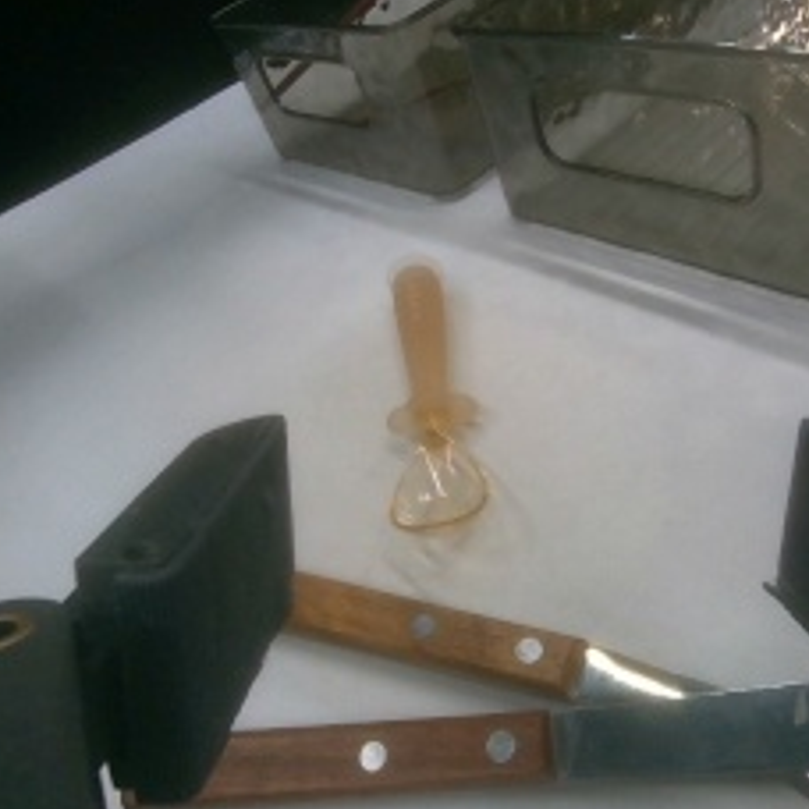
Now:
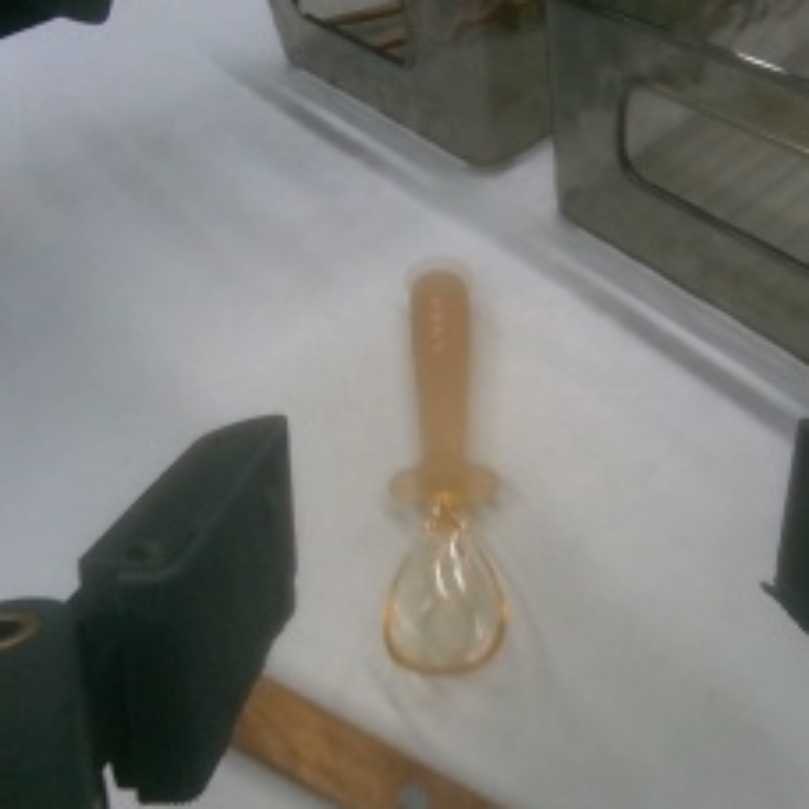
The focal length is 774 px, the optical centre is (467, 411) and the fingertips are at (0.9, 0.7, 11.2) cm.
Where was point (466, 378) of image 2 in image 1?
[444, 339]
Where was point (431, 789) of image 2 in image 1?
[437, 616]
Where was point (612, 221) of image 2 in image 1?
[554, 210]
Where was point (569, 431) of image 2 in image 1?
[533, 362]
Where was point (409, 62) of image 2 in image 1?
[371, 124]
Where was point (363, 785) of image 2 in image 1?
[383, 625]
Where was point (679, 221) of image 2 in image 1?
[600, 188]
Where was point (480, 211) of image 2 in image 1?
[447, 228]
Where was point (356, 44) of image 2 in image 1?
[329, 123]
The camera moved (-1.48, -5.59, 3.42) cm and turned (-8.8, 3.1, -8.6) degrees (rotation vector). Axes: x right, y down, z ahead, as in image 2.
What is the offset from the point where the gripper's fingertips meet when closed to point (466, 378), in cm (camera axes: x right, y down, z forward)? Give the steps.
Same point in image 1: (444, 339)
Lens distortion: small
Without the rotation = (444, 339) rotated by (8.8, -3.1, 8.6) degrees = (421, 210)
Shift in y = 210 - 378 = -168 px
Pixels from centre = 210 - 411 = -201 px
Depth = (focal length × move down - pixels from centre × move ahead) / shift = (774 × (-5.59) - (-201) × 3.42) / (-168) = (-4326.66 - (-687.42)) / (-168) = -3639.24 / (-168) = 21.7 cm
Right of the camera = (x - centre x) × depth / focal length = (466 - 467) × 21.7 / 774 = 0.0 cm
Down from the camera = (y - centre y) × depth / focal length = (378 - 411) × 21.7 / 774 = -0.9 cm
From the fingertips = (right, down, depth) - fingertips = (0.0, -0.9, 21.7) - (0.9, 0.7, 11.2) = (-0.9, -1.6, 10.5) cm
Would closing now pinch that exact spot? no
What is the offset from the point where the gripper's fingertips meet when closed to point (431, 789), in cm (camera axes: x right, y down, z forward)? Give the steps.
Same point in image 1: (437, 616)
Lens distortion: small
Without the rotation = (437, 616) rotated by (8.8, -3.1, 8.6) degrees = (376, 484)
Shift in y = 484 - 789 = -305 px
Pixels from centre = 484 - 411 = 73 px
Depth = (focal length × move down - pixels from centre × move ahead) / shift = (774 × (-5.59) - 73 × 3.42) / (-305) = (-4326.66 - 249.66) / (-305) = -4576.32 / (-305) = 15.0 cm
Right of the camera = (x - centre x) × depth / focal length = (431 - 467) × 15.0 / 774 = -0.7 cm
Down from the camera = (y - centre y) × depth / focal length = (789 - 411) × 15.0 / 774 = 7.3 cm
From the fingertips = (right, down, depth) - fingertips = (-0.7, 7.3, 15.0) - (0.9, 0.7, 11.2) = (-1.6, 6.6, 3.8) cm
Would closing now pinch that exact spot? no
